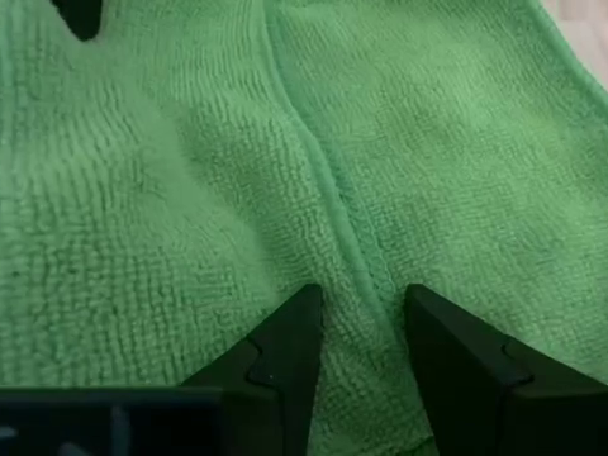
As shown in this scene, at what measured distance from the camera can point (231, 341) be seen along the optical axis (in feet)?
0.315

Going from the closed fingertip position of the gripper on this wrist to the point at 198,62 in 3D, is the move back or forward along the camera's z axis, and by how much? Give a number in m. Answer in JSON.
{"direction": "forward", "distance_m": 0.025}

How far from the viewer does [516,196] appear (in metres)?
0.114

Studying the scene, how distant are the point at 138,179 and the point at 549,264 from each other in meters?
0.110

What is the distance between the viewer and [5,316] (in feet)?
0.286

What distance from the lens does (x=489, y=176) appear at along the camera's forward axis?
117 millimetres

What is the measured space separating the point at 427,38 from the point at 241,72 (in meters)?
0.067

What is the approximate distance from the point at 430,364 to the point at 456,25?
0.401 feet

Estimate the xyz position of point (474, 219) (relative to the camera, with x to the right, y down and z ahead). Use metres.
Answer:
(0.047, -0.002, 0.111)

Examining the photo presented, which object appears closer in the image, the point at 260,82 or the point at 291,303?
the point at 291,303

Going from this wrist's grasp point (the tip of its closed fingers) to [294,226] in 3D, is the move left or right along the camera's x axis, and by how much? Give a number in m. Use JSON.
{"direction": "left", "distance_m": 0.020}

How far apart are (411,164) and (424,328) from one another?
0.051m

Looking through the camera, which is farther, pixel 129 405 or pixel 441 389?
pixel 441 389

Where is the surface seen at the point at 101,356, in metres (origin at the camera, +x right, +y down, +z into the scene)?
(-0.043, 0.028, 0.091)

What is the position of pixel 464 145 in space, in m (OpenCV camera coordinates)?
(0.049, -0.025, 0.122)

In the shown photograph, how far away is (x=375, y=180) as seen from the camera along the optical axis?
11.6 cm

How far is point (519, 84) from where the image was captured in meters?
0.134

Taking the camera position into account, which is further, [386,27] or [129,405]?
[386,27]

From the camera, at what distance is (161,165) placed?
11.3 cm

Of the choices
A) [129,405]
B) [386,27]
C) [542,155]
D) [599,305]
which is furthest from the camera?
[386,27]

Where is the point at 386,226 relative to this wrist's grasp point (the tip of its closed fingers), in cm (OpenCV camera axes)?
(0.5, -2.0, 0.2)

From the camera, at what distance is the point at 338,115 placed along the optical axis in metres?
0.129

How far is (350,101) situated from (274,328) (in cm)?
8.3

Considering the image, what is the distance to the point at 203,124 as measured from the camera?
0.122 m

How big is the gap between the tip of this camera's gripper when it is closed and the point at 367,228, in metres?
0.019

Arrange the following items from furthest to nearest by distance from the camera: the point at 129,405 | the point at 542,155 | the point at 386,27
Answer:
the point at 386,27 > the point at 542,155 > the point at 129,405

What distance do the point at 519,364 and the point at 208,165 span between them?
91mm
